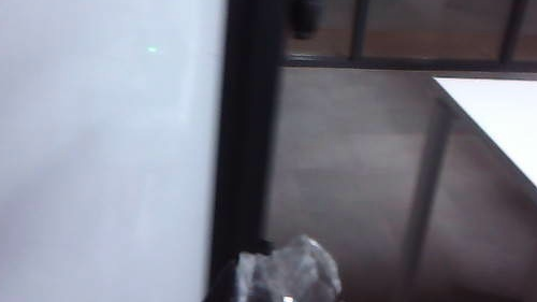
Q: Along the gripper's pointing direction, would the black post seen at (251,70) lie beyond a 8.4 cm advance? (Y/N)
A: Y
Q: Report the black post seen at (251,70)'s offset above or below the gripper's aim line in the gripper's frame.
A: down 6.7 cm
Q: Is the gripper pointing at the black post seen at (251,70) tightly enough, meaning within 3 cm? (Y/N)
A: N
